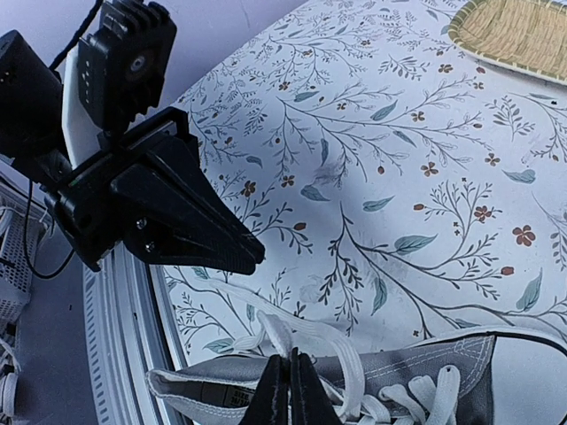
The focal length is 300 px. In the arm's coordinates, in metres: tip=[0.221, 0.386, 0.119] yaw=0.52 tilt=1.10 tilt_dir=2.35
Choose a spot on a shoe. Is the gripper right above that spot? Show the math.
Shoe: pixel (479, 375)
Going straight down, the gripper lands at: (339, 371)
Error right in the image: about 0.069 m
Error up in the image: about -0.015 m
Image right, in the arm's axes = (cos(yaw), sin(yaw)) = (cos(0.52), sin(0.52)) = (0.868, 0.497)
Image up, in the arm's axes = (-sin(yaw), cos(yaw)) = (-0.497, 0.868)
Move = error right * image right + error up * image up = 0.069 * (0.868, 0.497) + (-0.015) * (-0.497, 0.868) = (0.067, 0.021) m
Goal = tip + move = (0.221, 0.386) + (0.067, 0.021) = (0.288, 0.407) m
Distance to move = sqrt(0.067^2 + 0.021^2) = 0.070 m
Lined up (within 0.02 m)? 0.070 >= 0.02, so no
